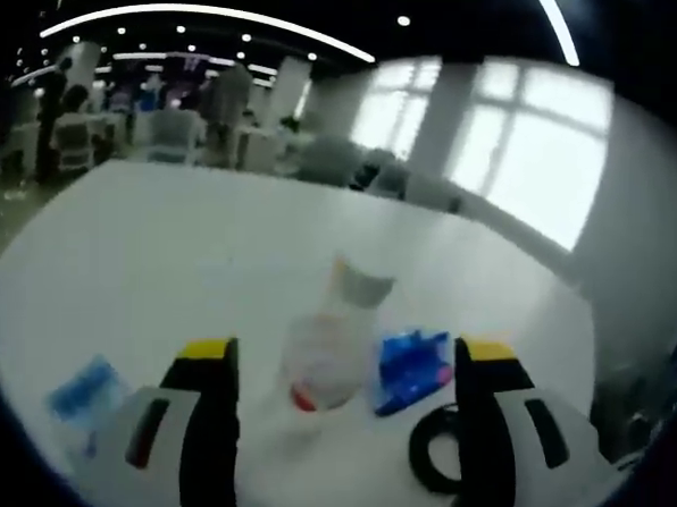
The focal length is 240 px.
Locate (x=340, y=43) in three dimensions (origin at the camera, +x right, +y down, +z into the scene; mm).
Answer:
(5, -3228, 2681)

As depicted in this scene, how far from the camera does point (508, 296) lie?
1.893 ft

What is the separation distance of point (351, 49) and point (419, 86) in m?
1.318

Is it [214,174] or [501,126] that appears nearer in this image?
[214,174]

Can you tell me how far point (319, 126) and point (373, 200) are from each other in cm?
467.1

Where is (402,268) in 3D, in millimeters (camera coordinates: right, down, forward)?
(146, 34, 539)

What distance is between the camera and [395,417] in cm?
20.9

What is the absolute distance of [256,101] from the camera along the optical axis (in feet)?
14.425

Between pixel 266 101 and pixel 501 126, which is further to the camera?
pixel 266 101

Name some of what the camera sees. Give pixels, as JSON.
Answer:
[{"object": "clear bottle", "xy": [328, 355]}]

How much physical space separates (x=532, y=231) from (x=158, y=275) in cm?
243.9

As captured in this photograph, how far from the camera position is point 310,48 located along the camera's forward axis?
11.667ft

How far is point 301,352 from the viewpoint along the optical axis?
12.5cm

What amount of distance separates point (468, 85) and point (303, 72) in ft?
12.554

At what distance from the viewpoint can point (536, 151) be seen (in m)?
1.536

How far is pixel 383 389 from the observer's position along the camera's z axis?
0.709ft

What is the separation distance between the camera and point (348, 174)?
2.290m

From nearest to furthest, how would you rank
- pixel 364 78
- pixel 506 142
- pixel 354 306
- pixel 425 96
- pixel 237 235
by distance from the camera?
pixel 354 306 < pixel 237 235 < pixel 506 142 < pixel 425 96 < pixel 364 78
